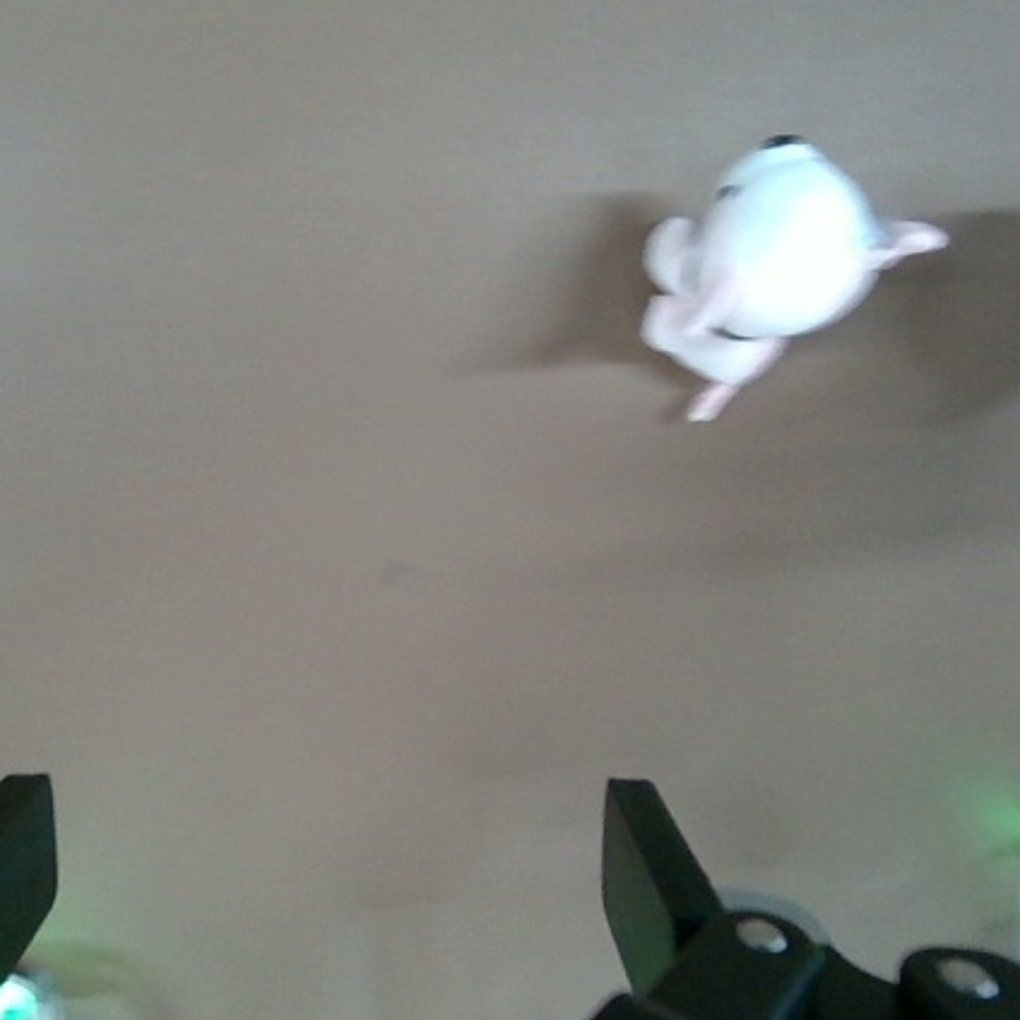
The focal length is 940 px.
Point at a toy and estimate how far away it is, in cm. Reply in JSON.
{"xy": [790, 248], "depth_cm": 51.8}
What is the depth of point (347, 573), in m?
0.693
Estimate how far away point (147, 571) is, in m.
0.674
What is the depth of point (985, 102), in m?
0.686
